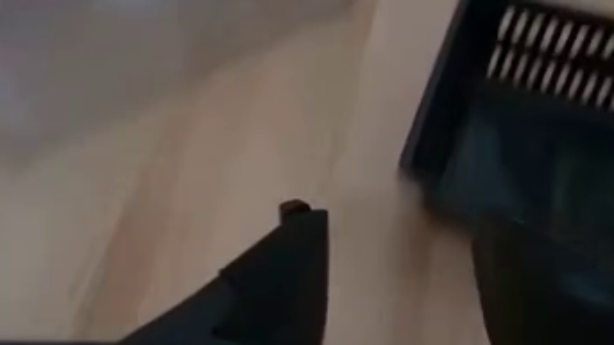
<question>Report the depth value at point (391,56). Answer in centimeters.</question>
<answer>31.3 centimeters</answer>
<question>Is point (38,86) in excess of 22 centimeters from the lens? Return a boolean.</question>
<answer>true</answer>
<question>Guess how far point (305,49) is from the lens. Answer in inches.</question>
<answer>12.5 inches</answer>
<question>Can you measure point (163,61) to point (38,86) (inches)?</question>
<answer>2.5 inches</answer>
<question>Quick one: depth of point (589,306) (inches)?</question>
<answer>2.6 inches</answer>
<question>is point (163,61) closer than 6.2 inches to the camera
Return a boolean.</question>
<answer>false</answer>
